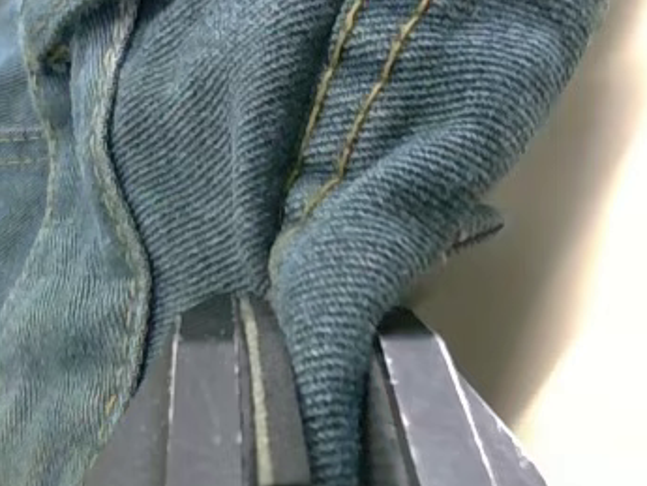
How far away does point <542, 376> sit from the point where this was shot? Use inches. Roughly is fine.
around 4 in
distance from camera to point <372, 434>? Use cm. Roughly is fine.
around 7 cm
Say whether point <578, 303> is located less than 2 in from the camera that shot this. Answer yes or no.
no
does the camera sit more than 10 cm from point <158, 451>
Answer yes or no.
no
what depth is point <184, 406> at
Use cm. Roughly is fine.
around 6 cm
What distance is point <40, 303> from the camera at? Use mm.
around 117 mm
